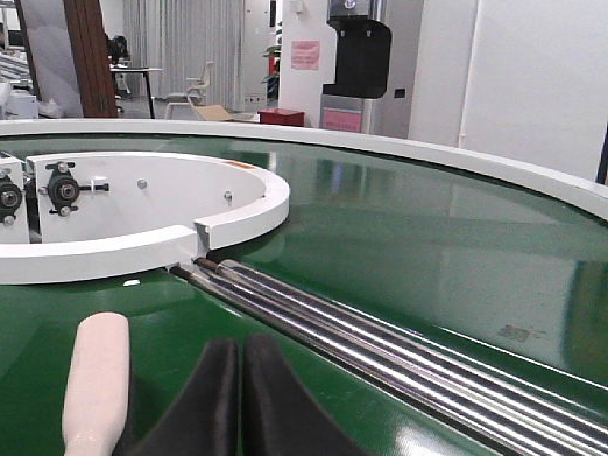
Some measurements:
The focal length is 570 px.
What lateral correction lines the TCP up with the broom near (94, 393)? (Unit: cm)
8.1 cm to the left

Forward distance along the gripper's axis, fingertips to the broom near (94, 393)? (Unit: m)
0.181 m

